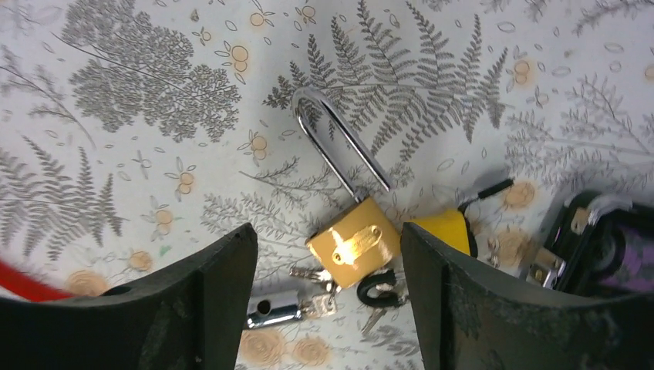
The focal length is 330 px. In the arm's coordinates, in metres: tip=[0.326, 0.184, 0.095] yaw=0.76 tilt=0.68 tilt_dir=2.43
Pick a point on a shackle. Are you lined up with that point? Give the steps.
Shackle: pixel (305, 92)
Where the gripper would land, going straight down: (340, 189)
Gap right in the picture ≈ -0.023 m
Gap up in the picture ≈ 0.066 m
Picture right, in the arm's axes = (cos(yaw), sin(yaw)) = (cos(0.76), sin(0.76)) = (0.725, 0.689)
Picture up, in the arm's axes = (-sin(yaw), cos(yaw)) = (-0.689, 0.725)
Move = gap right × picture right + gap up × picture up = -0.023 × (0.725, 0.689) + 0.066 × (-0.689, 0.725) = (-0.062, 0.032) m
Goal = tip + move = (0.326, 0.184) + (-0.062, 0.032) = (0.264, 0.216) m
Distance to move = √((-0.062)² + 0.032²) = 0.070 m
Lined up (within 0.02 m)? 0.070 ≥ 0.02, so no
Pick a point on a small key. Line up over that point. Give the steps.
Small key: pixel (378, 314)
Where the gripper would land, going straight down: (340, 189)
Gap right in the picture ≈ 0.029 m
Gap up in the picture ≈ -0.099 m
Picture right, in the arm's axes = (cos(yaw), sin(yaw)) = (cos(0.76), sin(0.76)) = (0.725, 0.689)
Picture up, in the arm's axes = (-sin(yaw), cos(yaw)) = (-0.689, 0.725)
Move = gap right × picture right + gap up × picture up = 0.029 × (0.725, 0.689) + (-0.099) × (-0.689, 0.725) = (0.089, -0.052) m
Goal = tip + move = (0.326, 0.184) + (0.089, -0.052) = (0.415, 0.132) m
Distance to move = √(0.089² + (-0.052)²) = 0.103 m
Lined up to begin with (within 0.02 m)? 0.103 ≥ 0.02, so no
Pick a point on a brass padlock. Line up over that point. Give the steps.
Brass padlock: pixel (352, 246)
Where the gripper would land, going straight down: (340, 189)
Gap right in the picture ≈ 0.009 m
Gap up in the picture ≈ -0.036 m
Picture right, in the arm's axes = (cos(yaw), sin(yaw)) = (cos(0.76), sin(0.76)) = (0.725, 0.689)
Picture up, in the arm's axes = (-sin(yaw), cos(yaw)) = (-0.689, 0.725)
Move = gap right × picture right + gap up × picture up = 0.009 × (0.725, 0.689) + (-0.036) × (-0.689, 0.725) = (0.031, -0.020) m
Goal = tip + move = (0.326, 0.184) + (0.031, -0.020) = (0.357, 0.164) m
Distance to move = √(0.031² + (-0.020)²) = 0.037 m
Lined up to begin with (within 0.02 m)? 0.037 ≥ 0.02, so no
